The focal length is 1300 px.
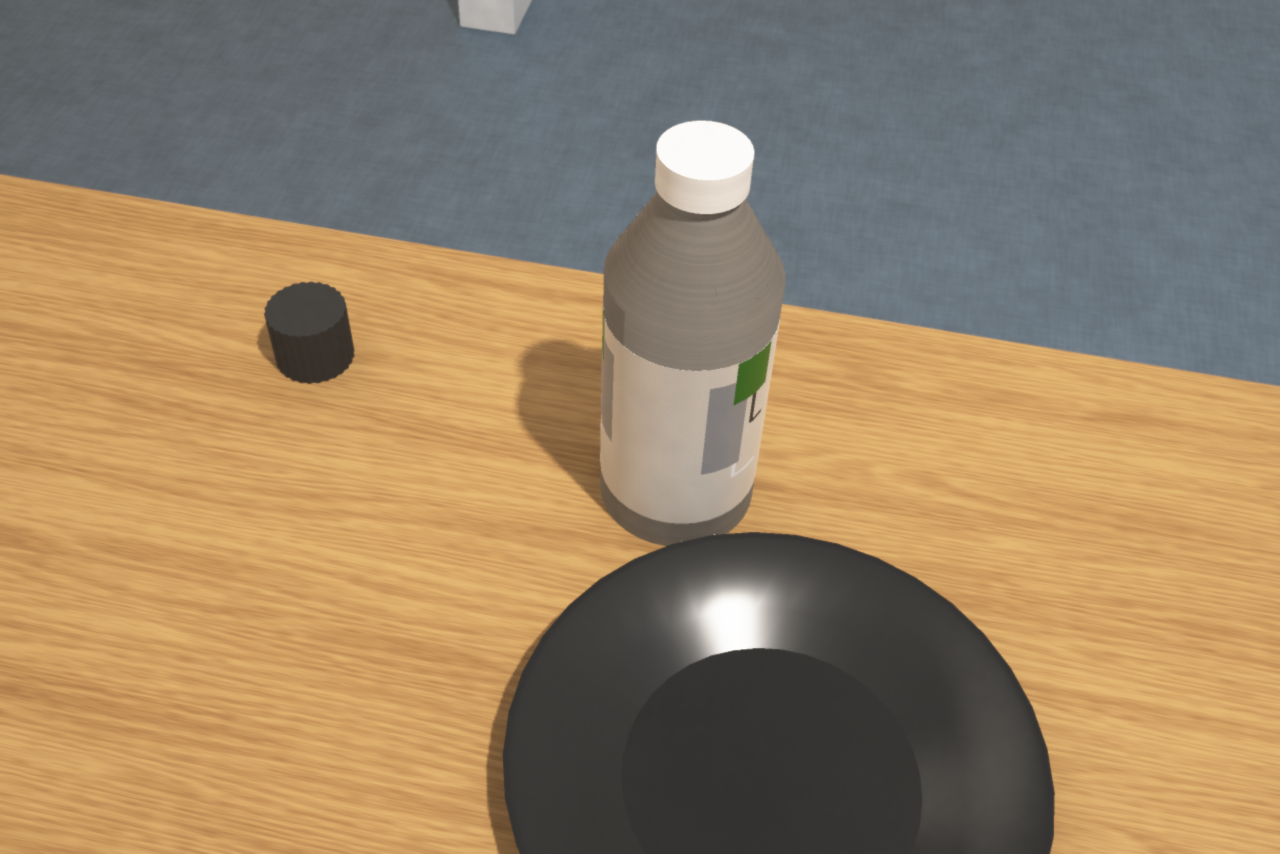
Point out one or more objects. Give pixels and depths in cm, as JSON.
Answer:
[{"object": "cap", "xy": [309, 332], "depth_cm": 53.4}]

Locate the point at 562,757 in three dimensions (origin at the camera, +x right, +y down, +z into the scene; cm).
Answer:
(-2.6, 10.9, 42.8)

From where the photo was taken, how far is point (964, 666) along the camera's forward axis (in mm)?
451

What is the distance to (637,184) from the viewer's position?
6.528ft

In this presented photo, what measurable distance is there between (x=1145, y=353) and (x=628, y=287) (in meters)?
1.528

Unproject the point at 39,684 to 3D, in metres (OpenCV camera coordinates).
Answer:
(-0.210, 0.090, 0.454)

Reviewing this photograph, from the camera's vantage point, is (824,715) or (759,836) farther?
(824,715)

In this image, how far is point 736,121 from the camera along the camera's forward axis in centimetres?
210.7

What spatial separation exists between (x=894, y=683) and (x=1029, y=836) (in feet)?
0.232

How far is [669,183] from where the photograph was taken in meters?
0.397

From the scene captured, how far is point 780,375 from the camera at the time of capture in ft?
1.858

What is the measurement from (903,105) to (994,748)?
1863 mm

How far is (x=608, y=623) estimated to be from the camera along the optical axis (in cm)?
45.9

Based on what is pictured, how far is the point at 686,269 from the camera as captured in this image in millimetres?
410

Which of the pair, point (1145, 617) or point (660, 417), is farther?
point (1145, 617)

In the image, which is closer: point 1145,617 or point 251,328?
point 1145,617

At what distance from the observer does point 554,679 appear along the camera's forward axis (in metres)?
0.442

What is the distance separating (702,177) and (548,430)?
177 millimetres
